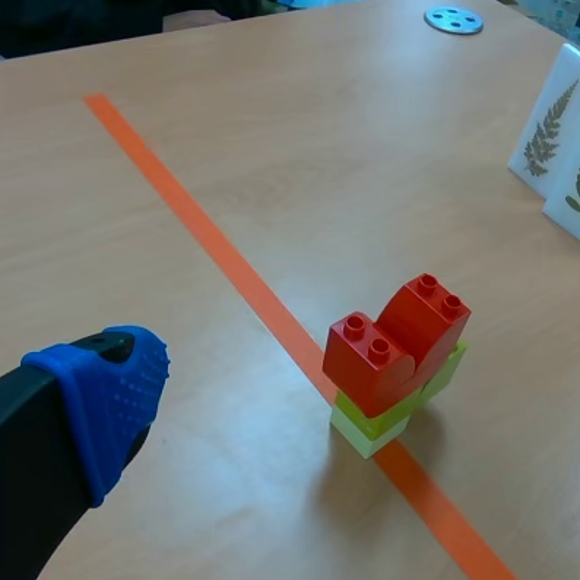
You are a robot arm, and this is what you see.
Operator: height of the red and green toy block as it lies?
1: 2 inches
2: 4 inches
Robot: 2: 4 inches
